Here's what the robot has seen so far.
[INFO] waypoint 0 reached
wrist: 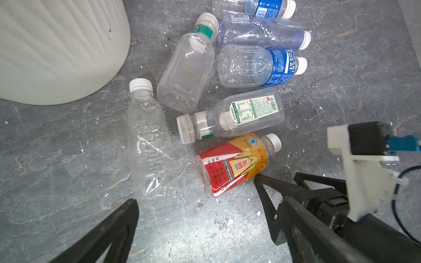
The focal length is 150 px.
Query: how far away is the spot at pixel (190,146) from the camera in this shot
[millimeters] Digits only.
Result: 245
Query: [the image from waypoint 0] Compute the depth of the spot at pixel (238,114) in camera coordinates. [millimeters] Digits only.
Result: 209
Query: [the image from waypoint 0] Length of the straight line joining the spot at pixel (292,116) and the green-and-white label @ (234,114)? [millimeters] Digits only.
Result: 162
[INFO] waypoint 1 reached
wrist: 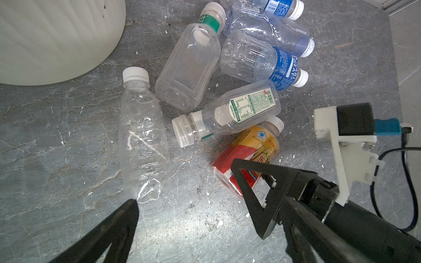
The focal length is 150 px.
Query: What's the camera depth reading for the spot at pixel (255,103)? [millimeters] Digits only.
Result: 209
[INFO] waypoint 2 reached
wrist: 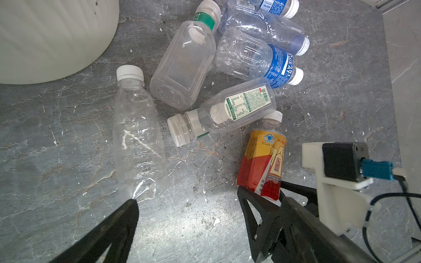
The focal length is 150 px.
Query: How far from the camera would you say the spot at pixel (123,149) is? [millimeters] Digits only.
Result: 165
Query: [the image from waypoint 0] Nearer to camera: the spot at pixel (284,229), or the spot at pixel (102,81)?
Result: spot at pixel (284,229)
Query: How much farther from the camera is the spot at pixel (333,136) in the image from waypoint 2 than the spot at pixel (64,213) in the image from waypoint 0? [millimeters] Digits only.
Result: 161
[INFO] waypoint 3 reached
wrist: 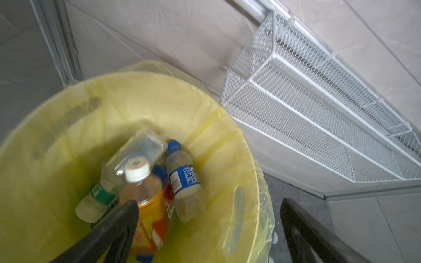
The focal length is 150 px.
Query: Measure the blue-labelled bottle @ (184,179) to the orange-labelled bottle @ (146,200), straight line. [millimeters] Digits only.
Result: 88
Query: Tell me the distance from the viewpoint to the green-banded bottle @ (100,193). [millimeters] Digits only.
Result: 257
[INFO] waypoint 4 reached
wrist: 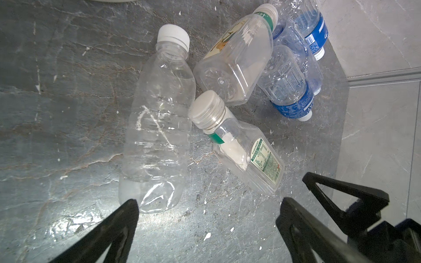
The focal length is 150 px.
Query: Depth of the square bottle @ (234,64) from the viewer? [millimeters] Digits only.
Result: 152
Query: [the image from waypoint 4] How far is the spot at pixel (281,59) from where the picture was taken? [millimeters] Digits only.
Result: 207
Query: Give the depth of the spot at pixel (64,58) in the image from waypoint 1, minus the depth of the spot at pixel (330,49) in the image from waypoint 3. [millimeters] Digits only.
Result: -114
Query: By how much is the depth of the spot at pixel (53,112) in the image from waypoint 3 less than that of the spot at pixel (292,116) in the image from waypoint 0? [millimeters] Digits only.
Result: 152
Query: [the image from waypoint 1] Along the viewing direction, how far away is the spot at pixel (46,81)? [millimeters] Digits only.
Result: 176
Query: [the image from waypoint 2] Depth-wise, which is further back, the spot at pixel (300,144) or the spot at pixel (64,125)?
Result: spot at pixel (300,144)
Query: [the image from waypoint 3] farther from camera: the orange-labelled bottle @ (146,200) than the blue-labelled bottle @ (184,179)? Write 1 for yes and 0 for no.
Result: 0
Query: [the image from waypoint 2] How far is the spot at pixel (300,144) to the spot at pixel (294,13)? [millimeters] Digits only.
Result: 247
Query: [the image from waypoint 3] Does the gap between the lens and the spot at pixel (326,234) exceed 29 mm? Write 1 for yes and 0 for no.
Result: 1
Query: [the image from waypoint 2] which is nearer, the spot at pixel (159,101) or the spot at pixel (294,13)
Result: spot at pixel (159,101)
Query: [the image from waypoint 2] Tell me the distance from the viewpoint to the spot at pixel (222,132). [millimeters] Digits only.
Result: 206
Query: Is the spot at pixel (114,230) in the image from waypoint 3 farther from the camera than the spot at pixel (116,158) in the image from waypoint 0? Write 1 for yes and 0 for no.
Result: 0
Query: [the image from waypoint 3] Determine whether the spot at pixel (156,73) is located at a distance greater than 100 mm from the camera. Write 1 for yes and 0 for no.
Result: 1
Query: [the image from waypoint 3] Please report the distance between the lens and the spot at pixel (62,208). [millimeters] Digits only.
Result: 204
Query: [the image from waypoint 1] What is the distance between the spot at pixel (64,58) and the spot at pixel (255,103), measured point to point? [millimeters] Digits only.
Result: 228
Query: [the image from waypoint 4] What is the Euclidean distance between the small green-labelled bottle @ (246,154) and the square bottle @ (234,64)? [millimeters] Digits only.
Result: 96
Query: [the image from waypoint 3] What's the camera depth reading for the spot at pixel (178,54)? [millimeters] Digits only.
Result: 327
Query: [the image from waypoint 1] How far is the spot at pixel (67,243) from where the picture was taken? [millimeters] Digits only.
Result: 177
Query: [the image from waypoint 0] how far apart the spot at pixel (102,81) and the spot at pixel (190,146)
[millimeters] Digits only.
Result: 162
